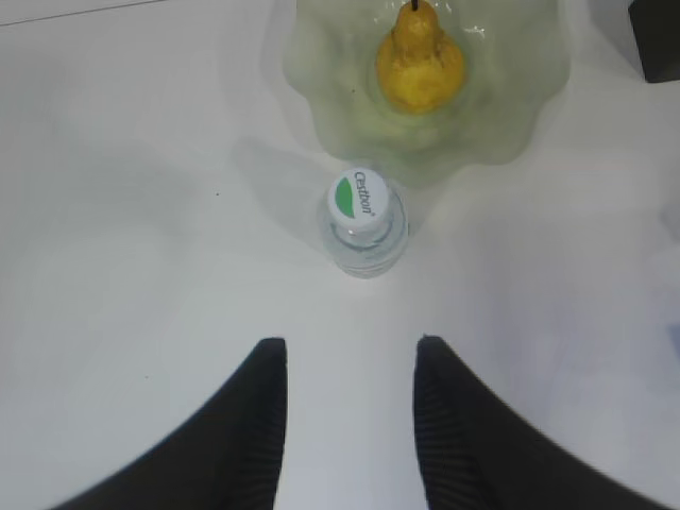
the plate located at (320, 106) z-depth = 42.9 cm.
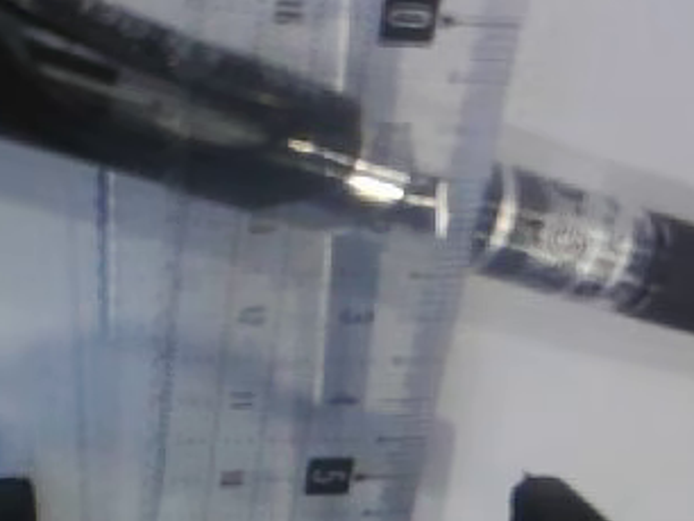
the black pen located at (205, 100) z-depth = 9.8 cm.
